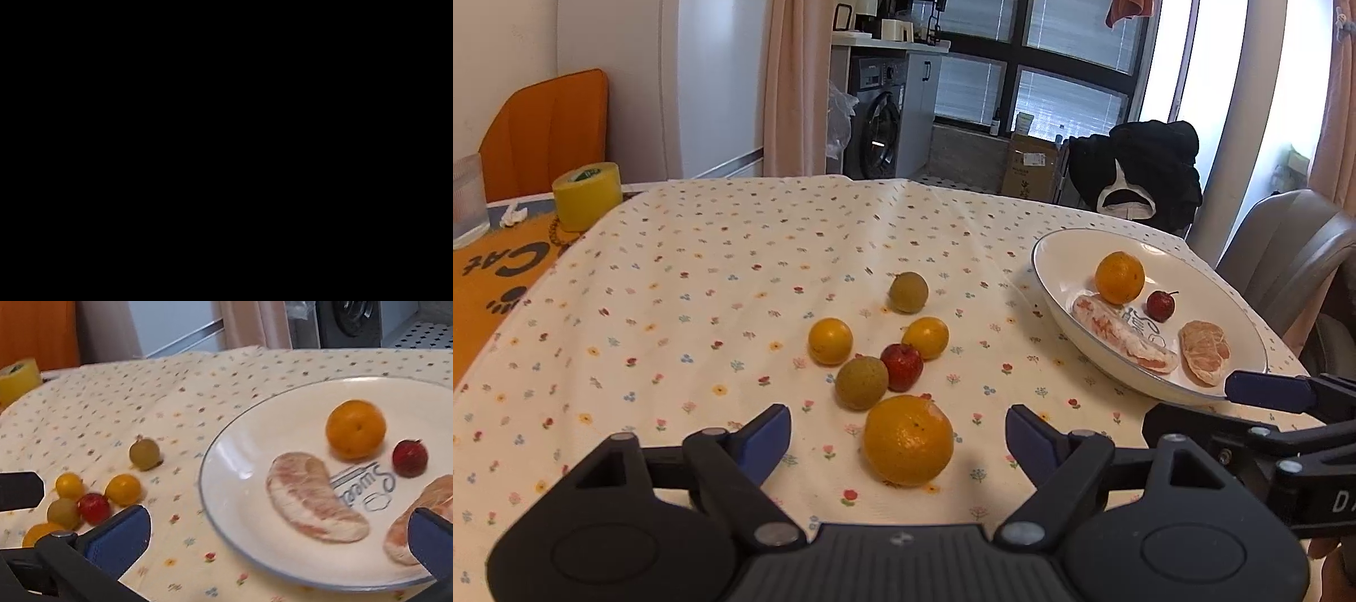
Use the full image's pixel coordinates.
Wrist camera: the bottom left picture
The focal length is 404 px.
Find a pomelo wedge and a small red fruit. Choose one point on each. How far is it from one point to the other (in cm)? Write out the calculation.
Pomelo wedge: at (315, 506), depth ~ 22.8 cm
Small red fruit: at (410, 457), depth ~ 25.6 cm
Difference in the image plane ~ 7.1 cm
Depth difference = 25.6 - 22.8 = 2.8 cm
Straight-line distance = sqrt(difference in the image plane**2 + depth difference**2) = sqrt(7.1**2 + 2.8**2) = 7.6 cm
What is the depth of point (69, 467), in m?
0.34
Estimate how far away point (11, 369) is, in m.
0.53
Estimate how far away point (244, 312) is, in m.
1.26
